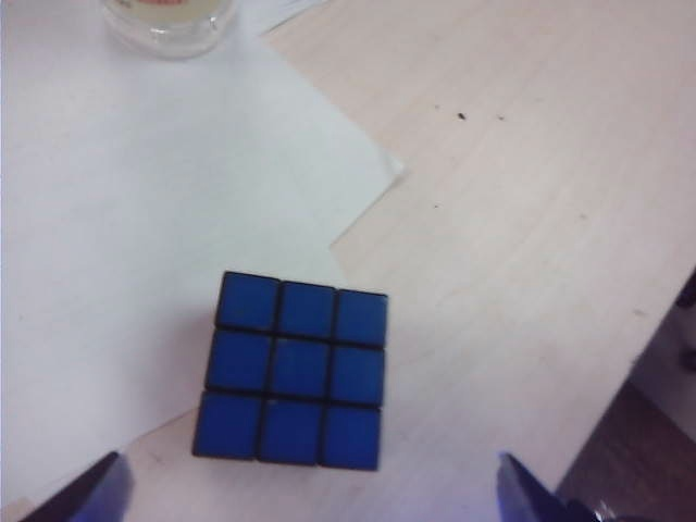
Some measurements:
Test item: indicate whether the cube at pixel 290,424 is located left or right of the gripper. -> left
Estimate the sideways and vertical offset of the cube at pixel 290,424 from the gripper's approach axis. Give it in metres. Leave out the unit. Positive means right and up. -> (-0.011, -0.037)
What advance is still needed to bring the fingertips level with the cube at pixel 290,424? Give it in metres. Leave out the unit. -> 0.043
